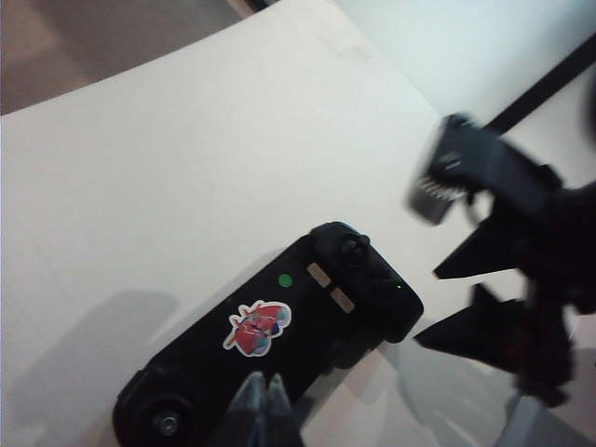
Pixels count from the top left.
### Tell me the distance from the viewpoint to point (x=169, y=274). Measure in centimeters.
Close to 30.4 centimetres.

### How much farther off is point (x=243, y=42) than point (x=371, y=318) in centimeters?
Approximately 12.6 centimetres.

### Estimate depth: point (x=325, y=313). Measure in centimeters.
Depth: 30.2 centimetres.

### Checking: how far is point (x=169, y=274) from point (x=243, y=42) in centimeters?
~26.4 centimetres

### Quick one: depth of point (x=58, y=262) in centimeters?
Point (x=58, y=262) sits about 27.9 centimetres away.

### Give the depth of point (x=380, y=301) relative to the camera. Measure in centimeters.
Depth: 31.1 centimetres.

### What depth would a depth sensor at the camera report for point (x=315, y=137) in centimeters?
42.0 centimetres from the camera.

